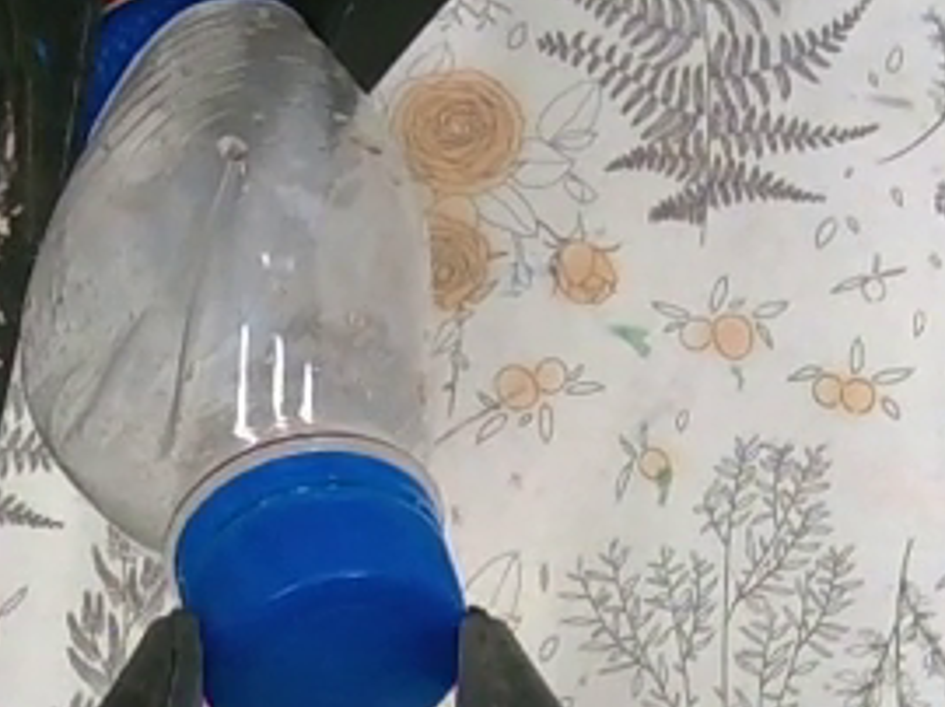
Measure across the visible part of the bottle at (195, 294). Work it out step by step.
Physical size ≈ 5.3 cm
Edges: (25, 311), (426, 272)
Apparent size = √((426 − 25)² + (311 − 272)²) = 403 px
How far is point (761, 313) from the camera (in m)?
0.377
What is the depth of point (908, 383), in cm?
37.0
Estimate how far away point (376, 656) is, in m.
0.145
